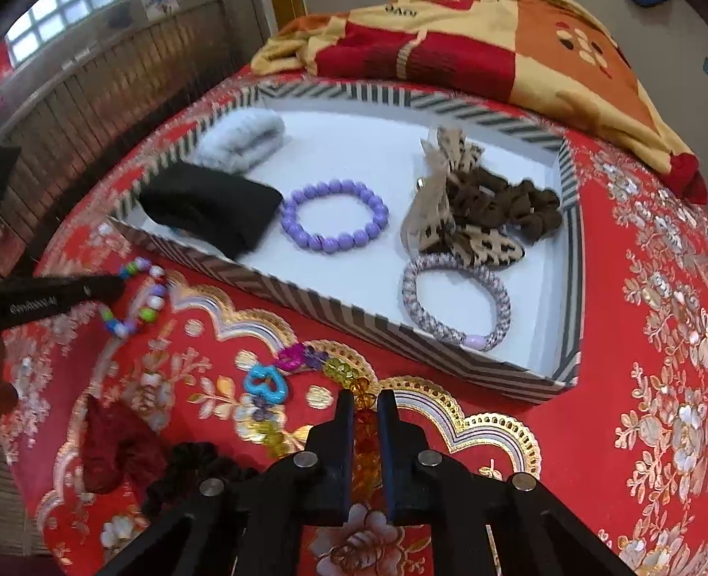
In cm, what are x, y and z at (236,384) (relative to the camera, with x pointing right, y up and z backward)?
(-6.3, -5.0, -14.6)

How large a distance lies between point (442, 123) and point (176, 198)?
235 millimetres

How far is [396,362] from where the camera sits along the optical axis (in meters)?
0.145

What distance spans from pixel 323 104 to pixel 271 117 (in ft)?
0.260

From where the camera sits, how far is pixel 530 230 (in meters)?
0.167

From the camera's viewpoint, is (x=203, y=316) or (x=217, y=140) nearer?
(x=203, y=316)

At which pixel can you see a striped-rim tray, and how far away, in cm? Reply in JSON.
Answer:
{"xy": [355, 312], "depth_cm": 12.2}

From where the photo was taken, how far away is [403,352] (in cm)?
13.6

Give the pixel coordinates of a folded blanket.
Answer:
(479, 36)

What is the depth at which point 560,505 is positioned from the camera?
47 millimetres

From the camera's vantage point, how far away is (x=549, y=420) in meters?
0.119

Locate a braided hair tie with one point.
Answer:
[456, 303]

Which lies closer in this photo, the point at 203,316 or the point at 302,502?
the point at 302,502

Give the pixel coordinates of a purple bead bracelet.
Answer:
(333, 216)

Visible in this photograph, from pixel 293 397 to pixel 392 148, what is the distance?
0.210 meters

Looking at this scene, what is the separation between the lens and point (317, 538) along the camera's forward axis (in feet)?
0.335

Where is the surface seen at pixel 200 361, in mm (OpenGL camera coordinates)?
(-88, -40, -155)

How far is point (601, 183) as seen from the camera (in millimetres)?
218

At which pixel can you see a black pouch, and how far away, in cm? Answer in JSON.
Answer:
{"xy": [213, 206], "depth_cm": 17.8}

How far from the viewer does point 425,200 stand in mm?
174

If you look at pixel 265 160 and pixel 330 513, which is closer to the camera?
pixel 330 513

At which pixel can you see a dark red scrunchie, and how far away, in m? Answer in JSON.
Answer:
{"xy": [114, 453], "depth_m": 0.105}
